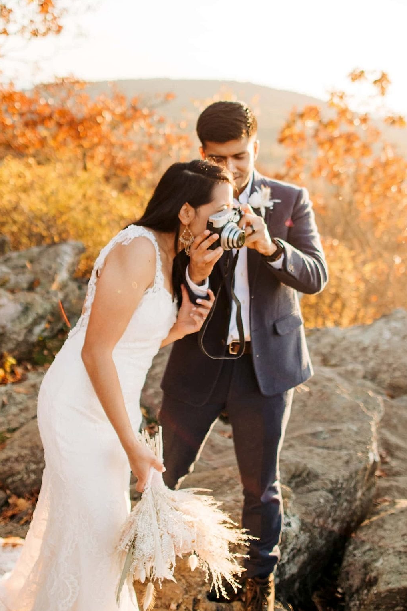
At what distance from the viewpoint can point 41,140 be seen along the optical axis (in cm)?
1425

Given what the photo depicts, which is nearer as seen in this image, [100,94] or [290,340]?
[290,340]

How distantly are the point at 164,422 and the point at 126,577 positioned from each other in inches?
30.9

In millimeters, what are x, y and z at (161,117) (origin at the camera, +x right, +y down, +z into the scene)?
(-1414, -6293, 17359)

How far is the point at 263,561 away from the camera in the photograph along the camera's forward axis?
2.82 meters

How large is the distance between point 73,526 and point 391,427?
366 cm

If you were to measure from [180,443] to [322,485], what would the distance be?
141 centimetres

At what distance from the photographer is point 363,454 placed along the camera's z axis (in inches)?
162

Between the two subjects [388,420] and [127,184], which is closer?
[388,420]

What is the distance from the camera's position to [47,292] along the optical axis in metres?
6.65

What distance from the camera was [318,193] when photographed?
45.5 ft

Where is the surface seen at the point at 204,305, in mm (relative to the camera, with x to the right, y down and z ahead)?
(3, -4, 2461)

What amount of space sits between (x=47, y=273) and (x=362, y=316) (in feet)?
17.0

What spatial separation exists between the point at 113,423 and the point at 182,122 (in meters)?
17.2

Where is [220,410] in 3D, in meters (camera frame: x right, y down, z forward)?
(0.09, 0.54, 2.87)

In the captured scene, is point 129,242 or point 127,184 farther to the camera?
point 127,184

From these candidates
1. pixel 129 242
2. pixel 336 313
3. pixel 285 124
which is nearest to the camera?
pixel 129 242

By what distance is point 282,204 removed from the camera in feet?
9.07

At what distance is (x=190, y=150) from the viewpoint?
65.0ft

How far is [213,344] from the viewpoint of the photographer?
2.71m

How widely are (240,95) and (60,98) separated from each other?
289 inches

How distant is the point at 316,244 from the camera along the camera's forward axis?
2.78m

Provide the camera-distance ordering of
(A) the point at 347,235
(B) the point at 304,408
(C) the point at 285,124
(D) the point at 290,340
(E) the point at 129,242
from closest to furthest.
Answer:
(E) the point at 129,242
(D) the point at 290,340
(B) the point at 304,408
(C) the point at 285,124
(A) the point at 347,235
